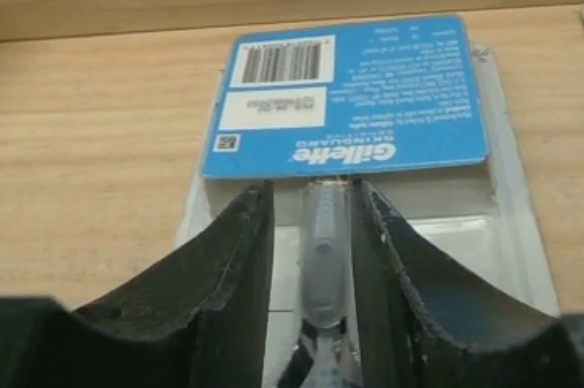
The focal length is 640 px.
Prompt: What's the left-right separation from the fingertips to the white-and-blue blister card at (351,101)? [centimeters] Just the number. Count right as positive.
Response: +1.2

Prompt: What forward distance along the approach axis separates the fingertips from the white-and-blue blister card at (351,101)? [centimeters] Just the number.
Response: 4.5

